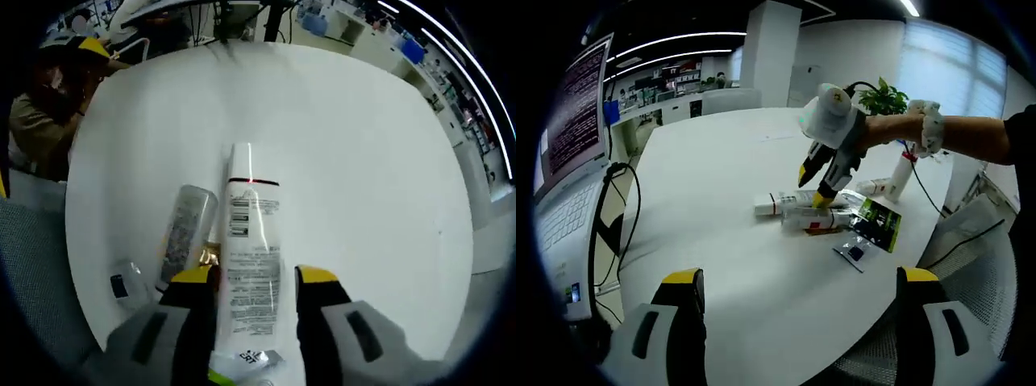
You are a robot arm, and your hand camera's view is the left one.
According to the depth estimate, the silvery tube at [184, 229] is 4.1 in from the camera.
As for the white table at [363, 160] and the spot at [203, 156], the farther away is the white table at [363, 160].
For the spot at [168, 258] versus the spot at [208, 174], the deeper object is the spot at [208, 174].
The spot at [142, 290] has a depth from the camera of 4.4 in.
